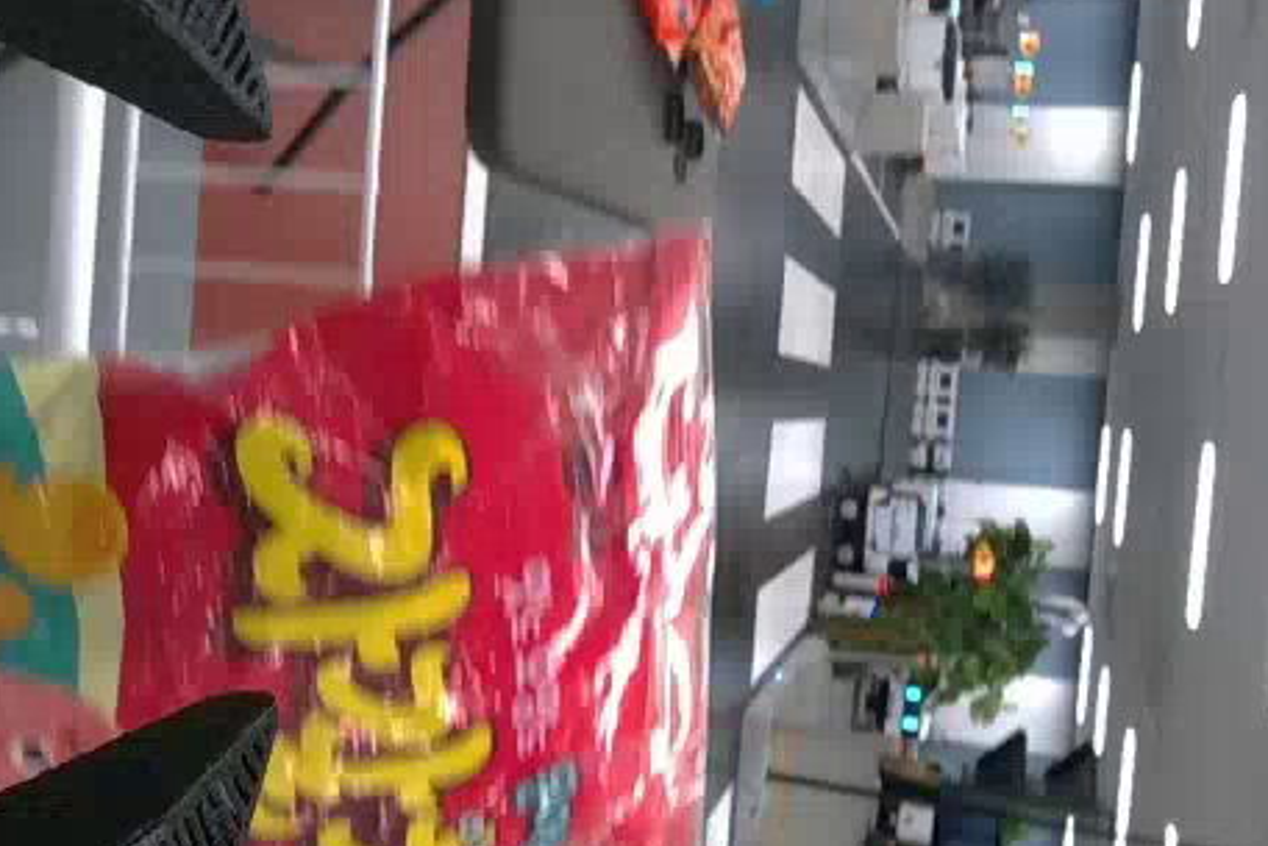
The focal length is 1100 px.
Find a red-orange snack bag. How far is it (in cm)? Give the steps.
Location: (426, 527)
Endpoints: (125, 610), (710, 573)
Size in pixels = sqrt((710 - 125)^2 + (610 - 573)^2) = 586 px
True size ≈ 12.2 cm
Distance from the camera = focal length * true size / size in pixels = 1100 * 12.2 / 586 = 22.9 cm
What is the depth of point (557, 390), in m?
0.221
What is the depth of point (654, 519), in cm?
24.0
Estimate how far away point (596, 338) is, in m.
0.225
